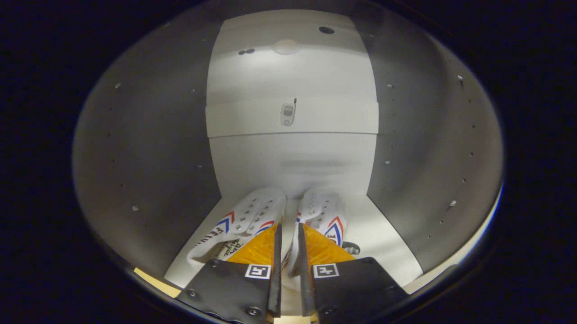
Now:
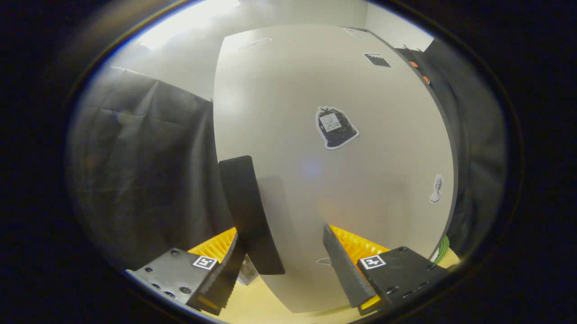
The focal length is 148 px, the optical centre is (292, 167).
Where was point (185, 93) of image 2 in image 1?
out of view
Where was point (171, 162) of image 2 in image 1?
out of view
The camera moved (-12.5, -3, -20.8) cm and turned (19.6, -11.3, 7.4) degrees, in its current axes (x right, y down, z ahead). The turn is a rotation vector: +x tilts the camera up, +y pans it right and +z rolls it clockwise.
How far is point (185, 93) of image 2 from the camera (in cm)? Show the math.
Match in image 1: out of view, so can't triangulate
Depth by eye ≈ 60.3 cm
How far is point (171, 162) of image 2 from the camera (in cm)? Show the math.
Match in image 1: out of view, so can't triangulate
Depth by eye ≈ 52.6 cm
